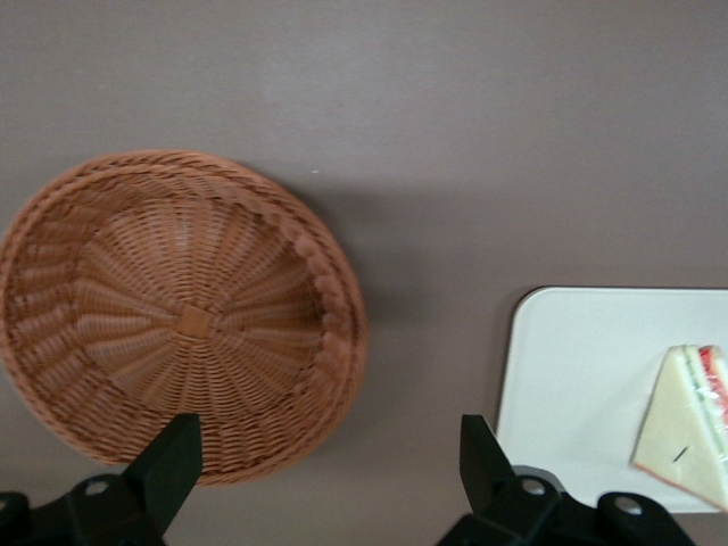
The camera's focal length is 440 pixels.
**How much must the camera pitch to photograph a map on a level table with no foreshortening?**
17 deg

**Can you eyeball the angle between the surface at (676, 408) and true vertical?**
4 deg

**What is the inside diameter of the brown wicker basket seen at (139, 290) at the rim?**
0.272 metres

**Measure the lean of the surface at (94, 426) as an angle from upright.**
31 deg

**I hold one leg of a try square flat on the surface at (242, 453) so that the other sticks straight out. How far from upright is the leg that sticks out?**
52 deg

